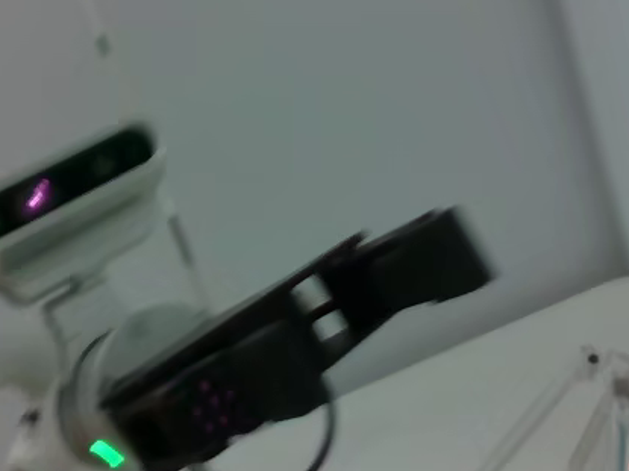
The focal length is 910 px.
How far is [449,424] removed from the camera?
67.7 cm

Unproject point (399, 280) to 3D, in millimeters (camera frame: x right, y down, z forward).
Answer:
(32, 17, 352)

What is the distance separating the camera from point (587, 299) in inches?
31.48

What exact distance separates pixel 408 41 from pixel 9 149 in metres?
0.32

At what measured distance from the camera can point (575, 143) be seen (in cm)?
79.7

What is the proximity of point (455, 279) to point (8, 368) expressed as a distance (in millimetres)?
221

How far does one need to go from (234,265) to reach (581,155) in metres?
0.31

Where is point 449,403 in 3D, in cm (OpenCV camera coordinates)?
(10.3, 12.9, 70.8)

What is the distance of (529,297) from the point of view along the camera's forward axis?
2.685 ft

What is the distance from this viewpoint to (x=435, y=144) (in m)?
0.77

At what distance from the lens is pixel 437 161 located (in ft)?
2.54

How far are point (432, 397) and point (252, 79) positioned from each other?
0.29m

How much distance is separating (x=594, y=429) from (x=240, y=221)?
311mm

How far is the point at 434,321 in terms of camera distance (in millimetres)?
804

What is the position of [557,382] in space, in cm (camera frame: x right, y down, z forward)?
(17.6, 10.7, 67.9)

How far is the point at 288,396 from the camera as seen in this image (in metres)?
0.32

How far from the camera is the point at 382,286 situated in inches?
13.95

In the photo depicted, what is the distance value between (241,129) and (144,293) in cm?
15.4
